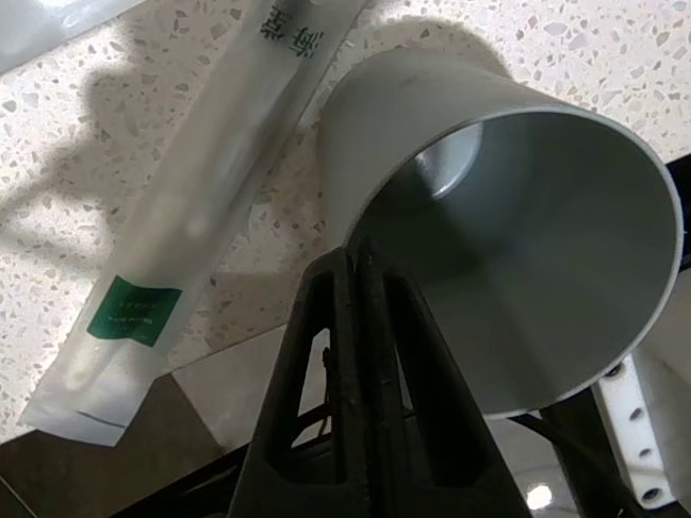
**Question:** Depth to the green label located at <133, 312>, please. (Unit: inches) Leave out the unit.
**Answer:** 10.3

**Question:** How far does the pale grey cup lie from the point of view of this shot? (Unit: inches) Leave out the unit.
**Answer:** 8.2

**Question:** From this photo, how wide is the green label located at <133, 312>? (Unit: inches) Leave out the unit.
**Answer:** 1.0

